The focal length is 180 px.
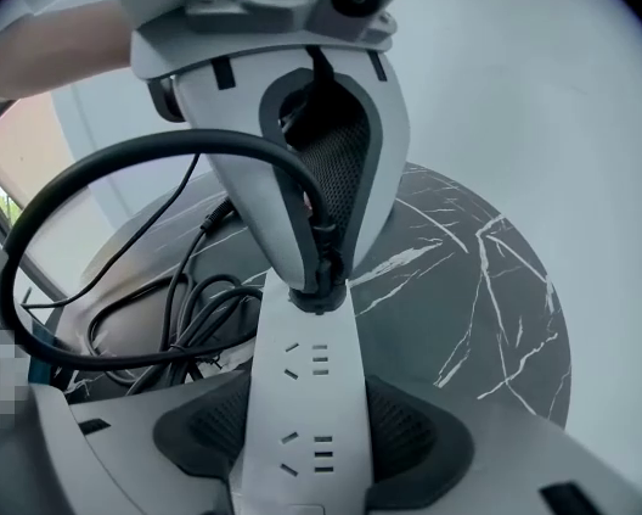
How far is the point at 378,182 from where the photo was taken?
0.077m

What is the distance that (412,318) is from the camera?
12.3 cm

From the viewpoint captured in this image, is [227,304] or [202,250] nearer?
[227,304]

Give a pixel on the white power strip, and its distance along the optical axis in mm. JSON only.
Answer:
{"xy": [302, 369], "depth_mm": 81}

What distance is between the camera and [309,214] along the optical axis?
2.81 inches

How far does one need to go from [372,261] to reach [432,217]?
134mm

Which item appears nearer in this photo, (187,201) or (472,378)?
(472,378)

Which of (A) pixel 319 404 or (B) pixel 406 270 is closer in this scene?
(A) pixel 319 404

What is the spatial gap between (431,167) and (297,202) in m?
0.504

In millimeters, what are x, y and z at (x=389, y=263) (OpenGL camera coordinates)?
(64, -5, -166)

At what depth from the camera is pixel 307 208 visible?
0.224ft

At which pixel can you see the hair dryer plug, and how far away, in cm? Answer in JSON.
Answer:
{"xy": [317, 286], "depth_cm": 8.7}

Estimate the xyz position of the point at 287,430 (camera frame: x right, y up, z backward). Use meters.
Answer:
(-0.015, -0.075, -0.059)

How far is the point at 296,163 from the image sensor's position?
0.184ft

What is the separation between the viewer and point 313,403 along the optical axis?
0.068 meters

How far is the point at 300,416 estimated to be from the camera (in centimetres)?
6.4

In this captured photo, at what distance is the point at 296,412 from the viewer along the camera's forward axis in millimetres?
65

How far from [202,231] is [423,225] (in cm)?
28.0

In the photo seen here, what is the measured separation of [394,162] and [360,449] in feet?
0.415
